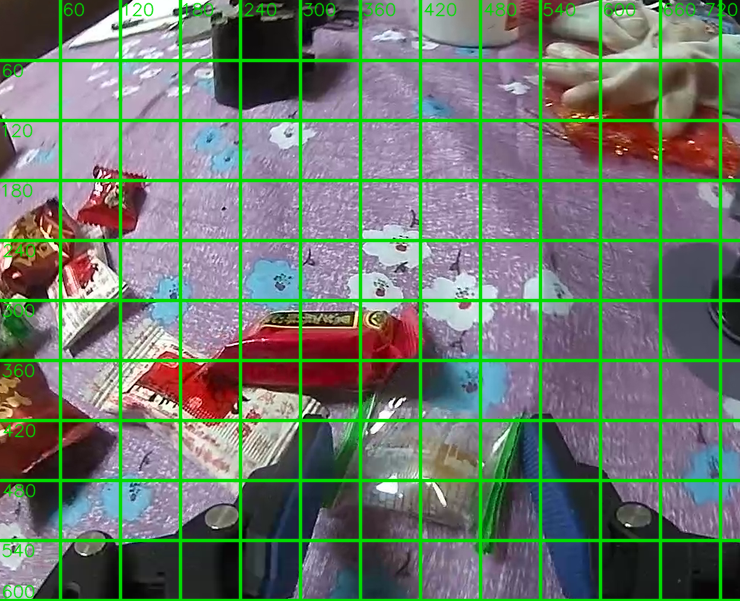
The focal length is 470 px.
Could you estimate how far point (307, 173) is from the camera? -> 8.7 inches.
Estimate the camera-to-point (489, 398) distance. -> 5.4 inches.
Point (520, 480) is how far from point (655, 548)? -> 2.4 inches.
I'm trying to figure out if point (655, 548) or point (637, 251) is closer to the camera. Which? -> Point (655, 548).
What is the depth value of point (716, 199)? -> 7.2 inches.
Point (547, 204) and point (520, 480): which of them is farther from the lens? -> Point (547, 204).
